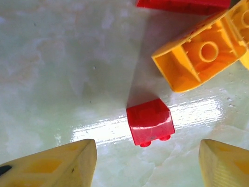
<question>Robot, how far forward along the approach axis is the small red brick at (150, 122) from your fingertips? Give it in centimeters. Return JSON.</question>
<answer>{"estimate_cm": 3.7}</answer>
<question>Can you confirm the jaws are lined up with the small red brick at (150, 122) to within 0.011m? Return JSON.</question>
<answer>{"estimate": false}</answer>
